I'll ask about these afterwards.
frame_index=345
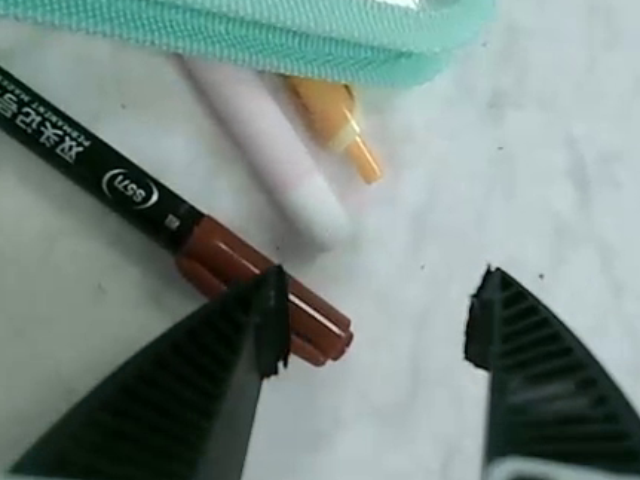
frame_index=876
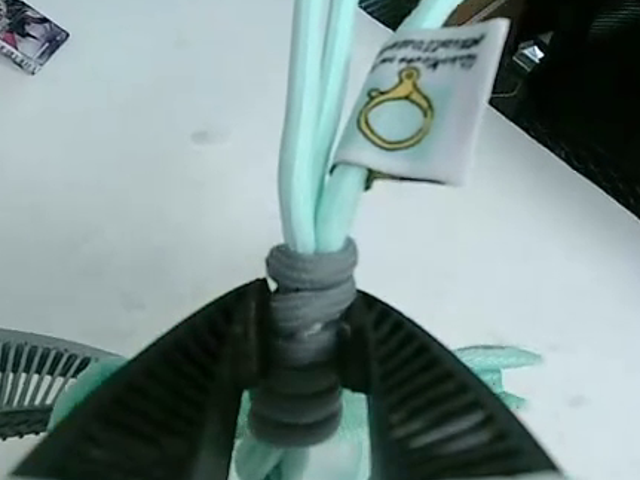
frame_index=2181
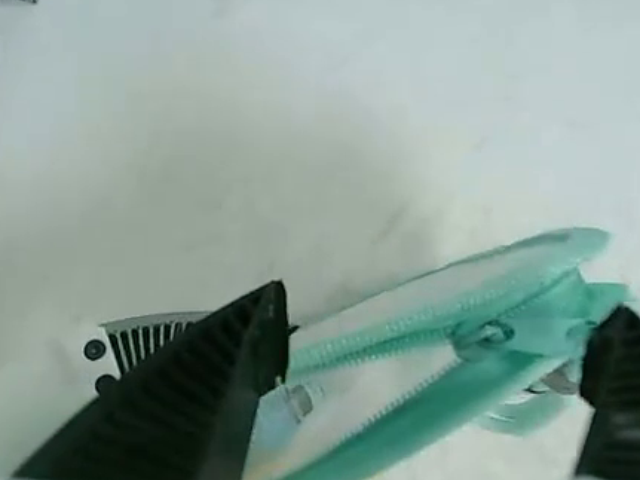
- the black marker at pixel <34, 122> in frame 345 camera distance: 13 centimeters
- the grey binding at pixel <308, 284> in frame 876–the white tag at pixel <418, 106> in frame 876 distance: 4 centimeters
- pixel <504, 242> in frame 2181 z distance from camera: 35 centimeters
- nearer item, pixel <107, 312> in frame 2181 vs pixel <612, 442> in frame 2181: Pixel <612, 442> in frame 2181
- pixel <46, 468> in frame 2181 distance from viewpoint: 9 centimeters
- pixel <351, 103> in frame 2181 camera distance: 39 centimeters
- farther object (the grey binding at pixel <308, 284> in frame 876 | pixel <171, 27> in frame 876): Pixel <171, 27> in frame 876
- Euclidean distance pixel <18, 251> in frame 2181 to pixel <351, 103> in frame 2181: 21 centimeters
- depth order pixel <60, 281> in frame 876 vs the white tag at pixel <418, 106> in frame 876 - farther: Pixel <60, 281> in frame 876
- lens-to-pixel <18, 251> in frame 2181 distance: 39 centimeters
